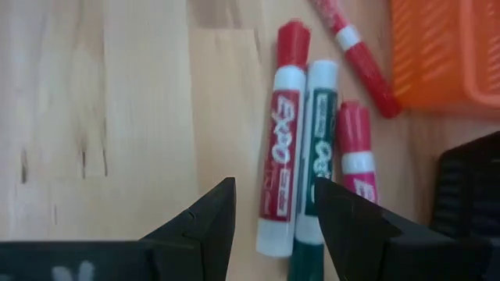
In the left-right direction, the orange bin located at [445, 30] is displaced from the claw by three inches right.
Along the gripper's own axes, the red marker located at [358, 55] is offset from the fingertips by two inches right, two inches up and two inches forward.
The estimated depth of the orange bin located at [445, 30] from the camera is four inches.
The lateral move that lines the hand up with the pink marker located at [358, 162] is two inches right.
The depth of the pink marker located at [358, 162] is five inches.
